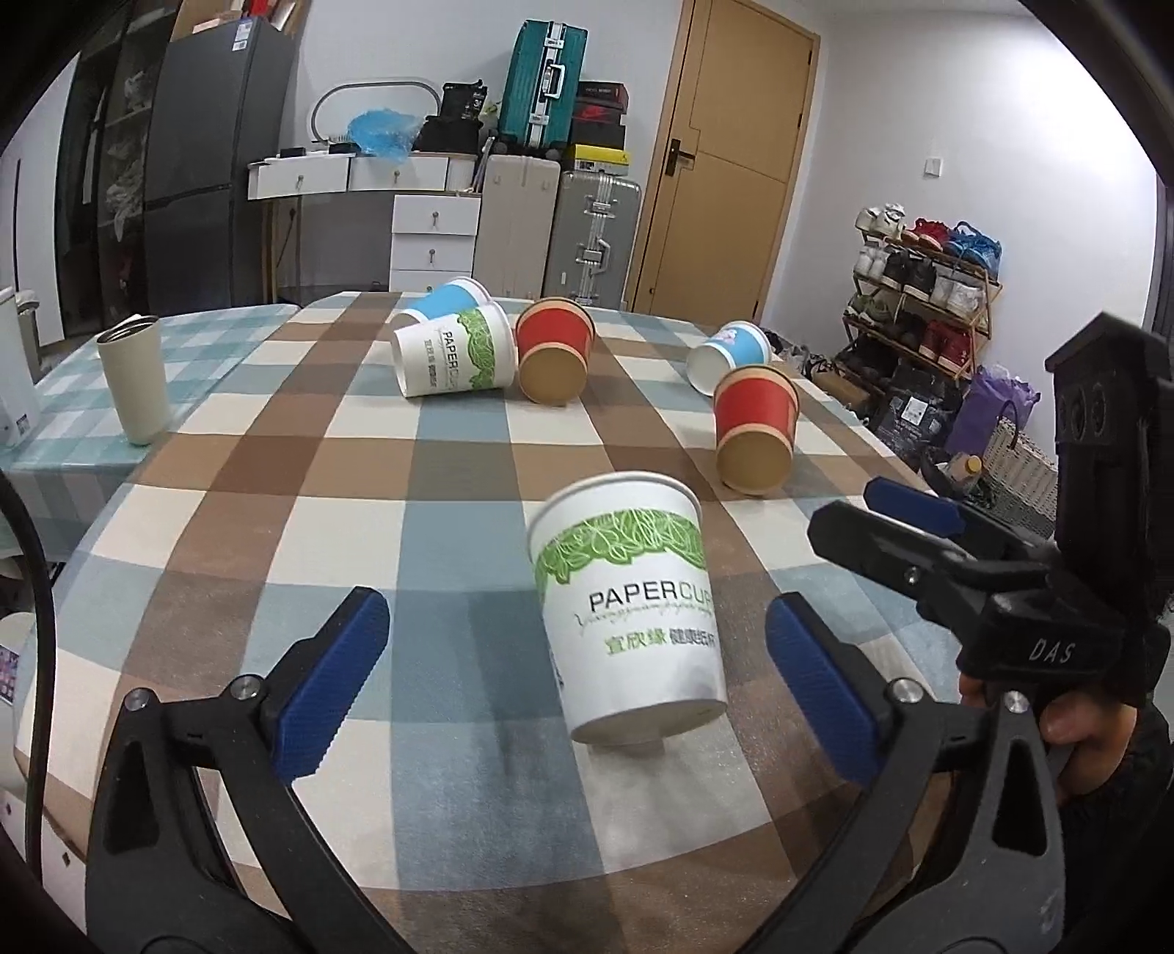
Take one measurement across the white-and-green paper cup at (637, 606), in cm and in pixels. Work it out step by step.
Actual span ≈ 5.8 cm
Edge pixels: (544, 620), (711, 595)
Span in the image = √((711 − 544)² + (620 − 595)²) = 169 px
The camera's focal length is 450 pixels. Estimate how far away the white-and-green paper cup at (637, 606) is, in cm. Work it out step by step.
Depth = focal length × actual span ÷ span in the image = 450 × 5.8 ÷ 169 = 15.4 cm
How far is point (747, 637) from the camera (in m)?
0.205
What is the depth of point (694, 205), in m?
2.212
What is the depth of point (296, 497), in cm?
23.1
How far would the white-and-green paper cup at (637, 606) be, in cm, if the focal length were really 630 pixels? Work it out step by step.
Depth = focal length × actual span ÷ span in the image = 630 × 5.8 ÷ 169 = 21.6 cm
